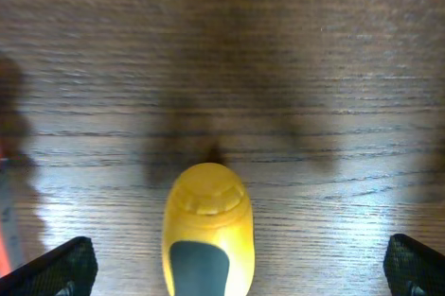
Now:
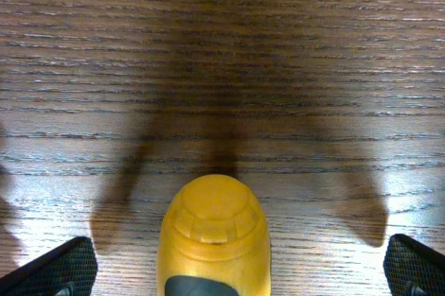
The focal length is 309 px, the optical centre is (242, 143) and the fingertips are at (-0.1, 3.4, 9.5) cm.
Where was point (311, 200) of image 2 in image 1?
[290, 185]
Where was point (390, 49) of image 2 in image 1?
[348, 60]
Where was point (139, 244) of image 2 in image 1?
[146, 224]
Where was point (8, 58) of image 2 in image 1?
[39, 71]
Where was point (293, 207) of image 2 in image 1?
[275, 191]
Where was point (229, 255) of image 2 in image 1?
[220, 223]
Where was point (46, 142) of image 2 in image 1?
[69, 139]
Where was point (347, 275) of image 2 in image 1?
[323, 249]
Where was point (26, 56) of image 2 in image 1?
[54, 69]
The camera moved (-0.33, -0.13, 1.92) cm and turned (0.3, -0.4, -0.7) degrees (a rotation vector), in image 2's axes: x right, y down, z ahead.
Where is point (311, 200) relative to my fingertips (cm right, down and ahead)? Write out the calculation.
Match in image 1: (290, 185)
Lens distortion: small
With the camera's turn undone = (290, 185) rotated by (-0.3, 0.4, 0.7) degrees = (292, 187)
Disparity in x = 292 - 311 = -19 px
Pixels from centre = 292 - 242 = 50 px
Depth = (focal length * move right - pixels from centre * move ahead) / disparity = (309 * (-0.33) - 50 * 1.92) / (-19) = (-101.97 - 96) / (-19) = -197.97 / (-19) = 10.4 cm
Right of the camera = (x - centre x) * depth / focal length = (311 - 242) * 10.4 / 309 = 2.3 cm
Down from the camera = (y - centre y) * depth / focal length = (200 - 143) * 10.4 / 309 = 1.9 cm
From the fingertips = (right, down, depth) - fingertips = (2.3, 1.9, 10.4) - (-0.1, 3.4, 9.5) = (2.4, -1.5, 0.9) cm
Between the fingers? maybe
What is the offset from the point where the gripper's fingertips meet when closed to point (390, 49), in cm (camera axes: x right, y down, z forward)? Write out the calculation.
Match in image 1: (348, 60)
Lens distortion: small
With the camera's turn undone = (348, 60) rotated by (-0.3, 0.4, 0.7) degrees = (351, 63)
Disparity in x = 351 - 390 = -39 px
Pixels from centre = 351 - 242 = 109 px
Depth = (focal length * move right - pixels from centre * move ahead) / disparity = (309 * (-0.33) - 109 * 1.92) / (-39) = (-101.97 - 209.28) / (-39) = -311.25 / (-39) = 8.0 cm
Right of the camera = (x - centre x) * depth / focal length = (390 - 242) * 8.0 / 309 = 3.8 cm
Down from the camera = (y - centre y) * depth / focal length = (49 - 143) * 8.0 / 309 = -2.4 cm
From the fingertips = (right, down, depth) - fingertips = (3.8, -2.4, 8.0) - (-0.1, 3.4, 9.5) = (3.9, -5.8, -1.5) cm
Between the fingers? no
